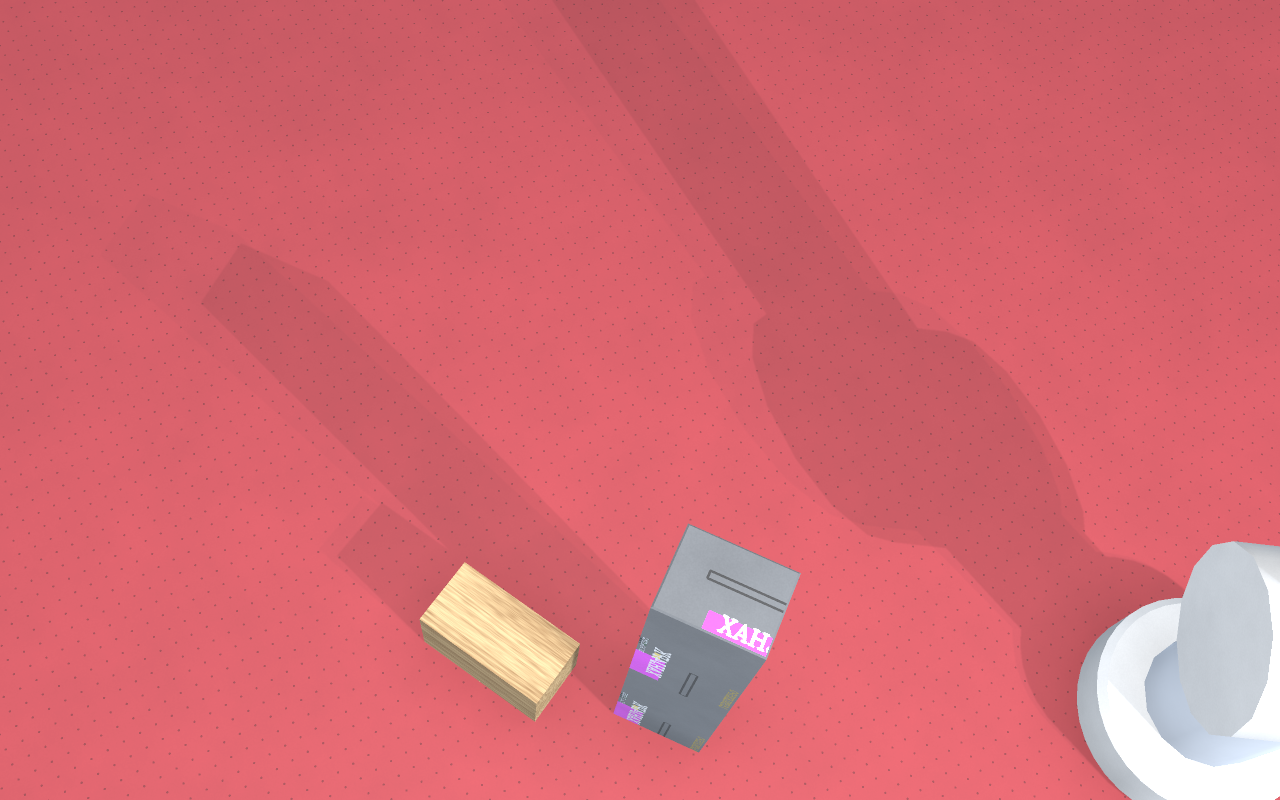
| range to the block seen at (499, 641) | 663 millimeters |
| viewer distance to point (1167, 597) | 752 millimeters |
| distance the box seen at (704, 637) to point (1167, 597) | 358 millimeters |
| sensor-to-box seen at (704, 637) distance | 519 millimeters |
| point (282, 312) / the block seen at (499, 641) distance | 247 millimeters |
| point (1194, 744) distance from lens | 663 millimeters |
